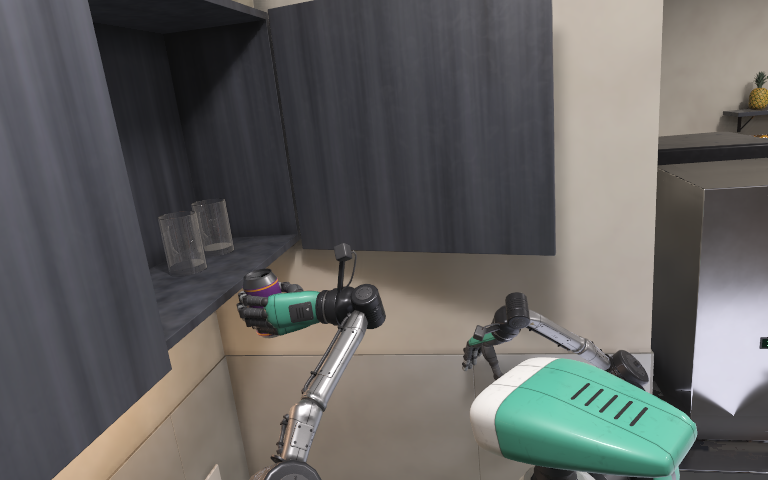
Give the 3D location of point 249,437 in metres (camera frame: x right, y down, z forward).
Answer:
(-0.414, 0.607, 1.622)

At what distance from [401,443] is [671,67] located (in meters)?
3.80

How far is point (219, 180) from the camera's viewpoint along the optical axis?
138.8cm

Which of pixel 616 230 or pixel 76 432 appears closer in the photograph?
pixel 76 432

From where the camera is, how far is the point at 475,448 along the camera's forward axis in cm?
149.3

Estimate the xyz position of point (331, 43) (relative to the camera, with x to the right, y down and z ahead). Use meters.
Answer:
(-0.118, -0.440, 1.181)

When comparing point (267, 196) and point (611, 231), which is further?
point (267, 196)

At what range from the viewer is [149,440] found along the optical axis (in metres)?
1.20

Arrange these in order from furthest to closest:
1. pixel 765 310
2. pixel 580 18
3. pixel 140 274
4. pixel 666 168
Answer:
pixel 666 168
pixel 765 310
pixel 580 18
pixel 140 274

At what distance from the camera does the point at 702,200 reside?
51.81 inches

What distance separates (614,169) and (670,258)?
0.51m

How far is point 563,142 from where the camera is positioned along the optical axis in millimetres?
1232

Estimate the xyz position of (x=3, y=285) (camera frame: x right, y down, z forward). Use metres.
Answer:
(-0.377, 0.045, 0.522)

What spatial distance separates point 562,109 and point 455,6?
352 mm

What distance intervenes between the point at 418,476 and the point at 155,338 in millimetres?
1064

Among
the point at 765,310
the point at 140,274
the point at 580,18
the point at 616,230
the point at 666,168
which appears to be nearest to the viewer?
the point at 140,274

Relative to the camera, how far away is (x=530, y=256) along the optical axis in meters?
1.32

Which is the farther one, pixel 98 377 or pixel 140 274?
pixel 140 274

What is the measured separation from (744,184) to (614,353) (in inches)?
21.06

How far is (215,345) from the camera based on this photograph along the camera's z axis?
1513 millimetres

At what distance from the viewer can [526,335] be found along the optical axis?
138.0 centimetres

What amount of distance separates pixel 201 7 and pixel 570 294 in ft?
3.48

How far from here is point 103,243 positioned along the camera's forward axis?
0.66 meters
